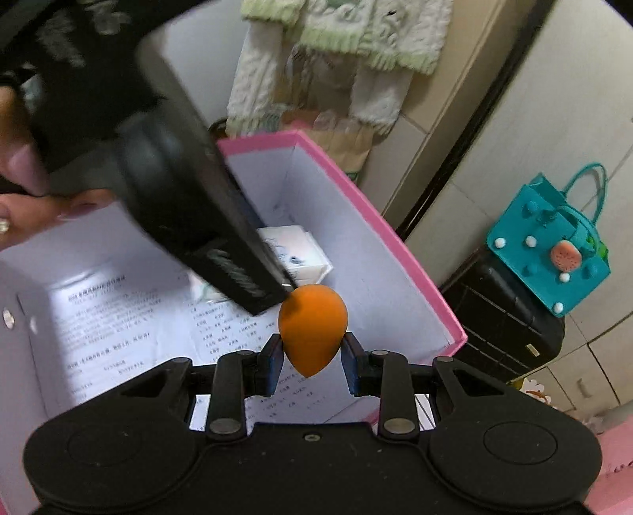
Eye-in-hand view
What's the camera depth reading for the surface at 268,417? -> The camera's distance to the surface at 268,417 comes out to 0.197 meters.
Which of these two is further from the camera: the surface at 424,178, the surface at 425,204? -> Ranking the surface at 424,178 and the surface at 425,204 by depth, the farther comes out as the surface at 424,178.
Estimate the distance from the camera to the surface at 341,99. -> The picture puts the surface at 341,99 at a depth of 1.000 meters.
